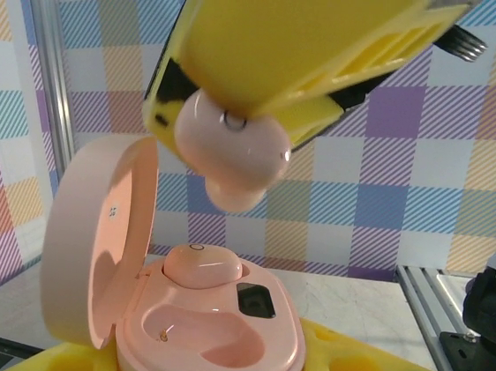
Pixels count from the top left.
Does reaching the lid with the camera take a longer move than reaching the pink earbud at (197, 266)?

No.

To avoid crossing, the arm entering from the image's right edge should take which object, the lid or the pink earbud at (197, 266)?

The pink earbud.

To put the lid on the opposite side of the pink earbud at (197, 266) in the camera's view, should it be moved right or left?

Right.

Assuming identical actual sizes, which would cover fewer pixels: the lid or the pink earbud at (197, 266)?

The pink earbud.

